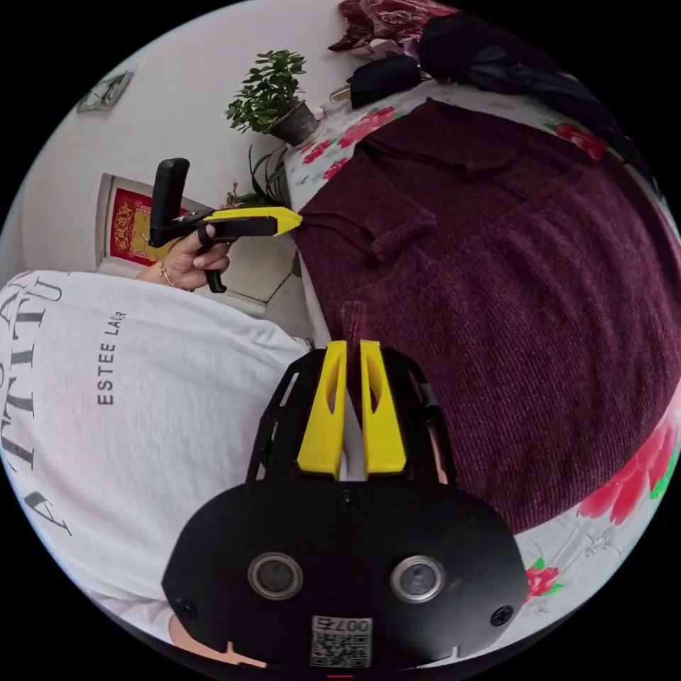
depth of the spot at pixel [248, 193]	89.4 cm
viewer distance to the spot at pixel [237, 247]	135.7 cm
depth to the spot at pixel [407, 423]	7.2 cm
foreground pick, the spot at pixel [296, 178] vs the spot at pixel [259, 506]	the spot at pixel [259, 506]
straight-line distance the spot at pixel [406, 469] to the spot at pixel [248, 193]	138.9 cm
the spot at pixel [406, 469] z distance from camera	5.9 cm
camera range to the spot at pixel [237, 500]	4.2 cm
